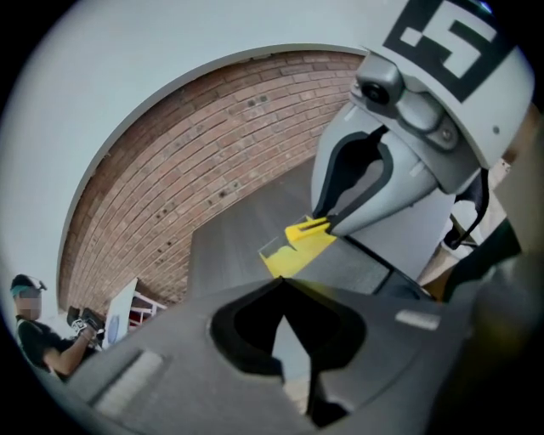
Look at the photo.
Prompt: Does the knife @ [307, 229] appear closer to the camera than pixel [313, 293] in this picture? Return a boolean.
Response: false

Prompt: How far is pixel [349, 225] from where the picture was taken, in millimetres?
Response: 103 millimetres

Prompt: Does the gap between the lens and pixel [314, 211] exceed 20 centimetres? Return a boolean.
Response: false

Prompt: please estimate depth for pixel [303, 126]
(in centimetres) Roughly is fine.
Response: 67 centimetres

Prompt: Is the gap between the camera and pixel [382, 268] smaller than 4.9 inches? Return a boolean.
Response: false

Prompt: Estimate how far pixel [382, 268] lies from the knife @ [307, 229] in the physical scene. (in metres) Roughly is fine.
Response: 0.21 metres

